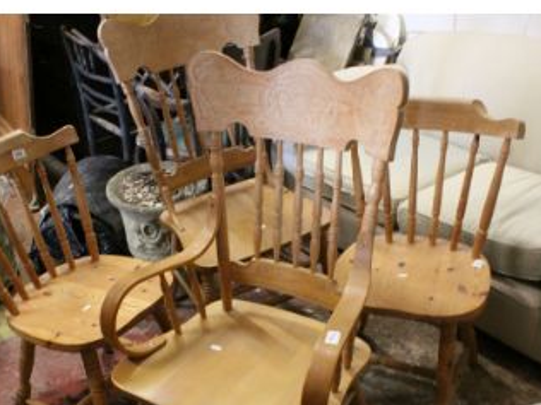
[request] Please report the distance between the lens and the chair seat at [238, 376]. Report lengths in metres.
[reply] 1.65m.
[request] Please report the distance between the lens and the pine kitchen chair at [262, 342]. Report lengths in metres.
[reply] 1.74m.
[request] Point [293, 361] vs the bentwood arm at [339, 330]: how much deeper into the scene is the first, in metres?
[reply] 0.26m.
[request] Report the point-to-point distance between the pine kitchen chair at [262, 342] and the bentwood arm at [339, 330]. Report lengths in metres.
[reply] 0.35m.
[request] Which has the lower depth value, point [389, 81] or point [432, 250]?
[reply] Point [389, 81].
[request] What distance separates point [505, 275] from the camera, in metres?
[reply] 2.09m.
